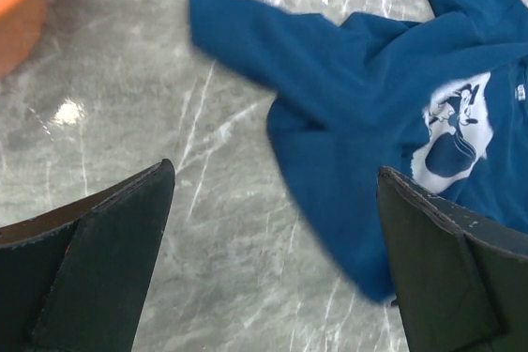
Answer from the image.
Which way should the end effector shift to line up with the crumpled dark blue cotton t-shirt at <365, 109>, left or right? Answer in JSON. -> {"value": "right"}
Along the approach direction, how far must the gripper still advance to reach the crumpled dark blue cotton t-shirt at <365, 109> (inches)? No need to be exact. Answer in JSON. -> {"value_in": 7}
